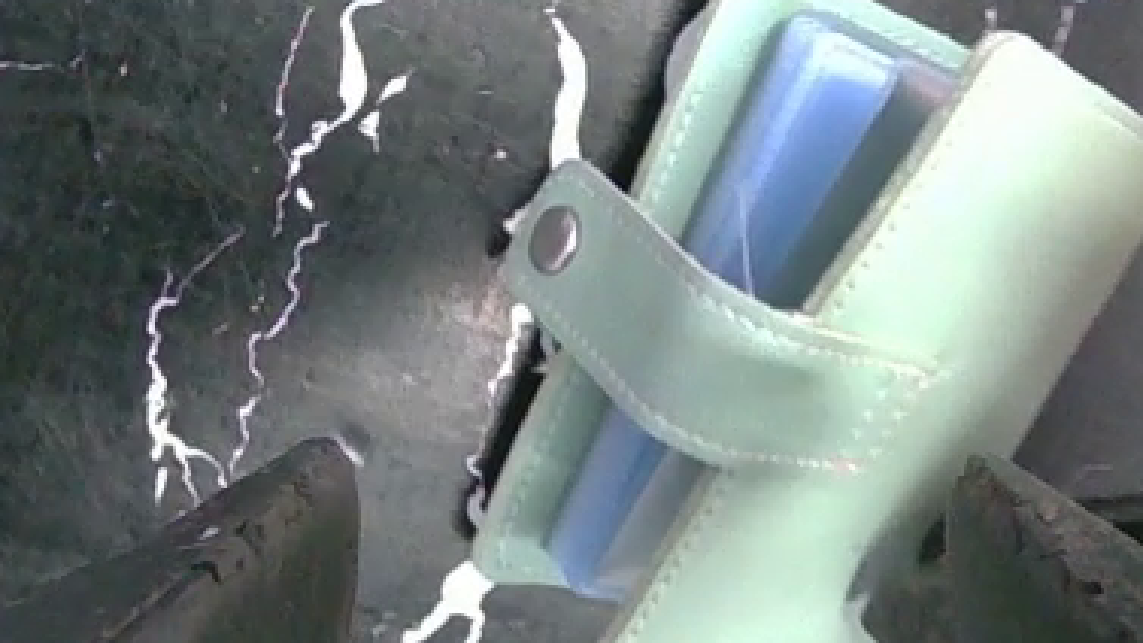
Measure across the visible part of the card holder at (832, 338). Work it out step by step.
True size ≈ 10.2 cm
Opposite edges: (596, 596), (949, 41)
Size in pixels = √((949 - 596)² + (596 - 41)²) = 658 px
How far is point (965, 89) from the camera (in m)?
0.169
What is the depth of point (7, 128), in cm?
17.0
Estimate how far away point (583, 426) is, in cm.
20.6
